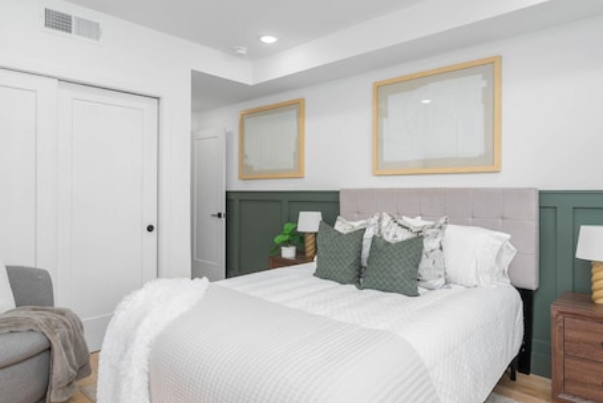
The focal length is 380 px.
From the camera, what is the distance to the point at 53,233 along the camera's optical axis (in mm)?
3001

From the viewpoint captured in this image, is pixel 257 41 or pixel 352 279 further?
pixel 257 41

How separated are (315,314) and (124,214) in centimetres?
227

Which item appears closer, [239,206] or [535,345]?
[535,345]

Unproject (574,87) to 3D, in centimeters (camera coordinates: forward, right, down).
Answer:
(243, 181, -76)

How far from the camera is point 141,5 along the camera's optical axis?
2958 mm

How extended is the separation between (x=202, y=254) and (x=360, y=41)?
3400 mm

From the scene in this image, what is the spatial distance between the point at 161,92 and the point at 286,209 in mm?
1700

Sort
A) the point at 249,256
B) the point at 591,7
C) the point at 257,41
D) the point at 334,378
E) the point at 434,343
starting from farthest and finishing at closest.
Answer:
1. the point at 249,256
2. the point at 257,41
3. the point at 591,7
4. the point at 434,343
5. the point at 334,378

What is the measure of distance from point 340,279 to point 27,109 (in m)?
2.53

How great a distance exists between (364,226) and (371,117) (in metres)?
1.20

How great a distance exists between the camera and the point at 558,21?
8.01 feet

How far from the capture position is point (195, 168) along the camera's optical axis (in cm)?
521

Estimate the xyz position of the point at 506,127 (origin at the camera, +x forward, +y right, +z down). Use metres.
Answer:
(2.72, 1.51, -0.55)

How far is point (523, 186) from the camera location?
2649mm

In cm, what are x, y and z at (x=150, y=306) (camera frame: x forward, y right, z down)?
(189, -72, 50)

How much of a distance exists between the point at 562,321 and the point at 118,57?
144 inches

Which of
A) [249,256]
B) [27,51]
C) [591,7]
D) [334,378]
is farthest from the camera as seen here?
[249,256]

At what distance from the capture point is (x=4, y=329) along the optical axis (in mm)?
2159

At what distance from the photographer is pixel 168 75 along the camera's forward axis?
3.53 m

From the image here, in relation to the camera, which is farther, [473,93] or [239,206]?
[239,206]

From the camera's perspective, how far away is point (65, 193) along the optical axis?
3038mm

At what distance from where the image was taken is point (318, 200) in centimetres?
393
